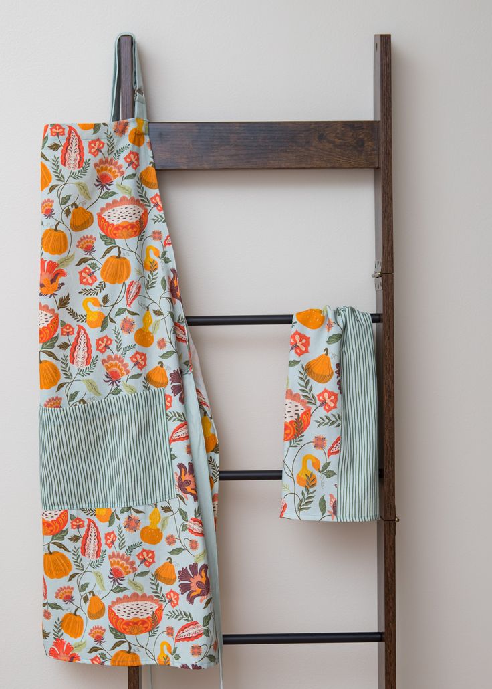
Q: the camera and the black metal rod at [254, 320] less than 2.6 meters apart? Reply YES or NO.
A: YES
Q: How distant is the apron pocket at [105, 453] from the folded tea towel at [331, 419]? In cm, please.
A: 35.5 centimeters
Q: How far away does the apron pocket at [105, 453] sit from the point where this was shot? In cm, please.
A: 147.3 centimeters
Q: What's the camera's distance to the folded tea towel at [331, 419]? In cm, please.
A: 145.8 centimeters
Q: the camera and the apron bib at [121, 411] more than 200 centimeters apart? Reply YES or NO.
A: NO
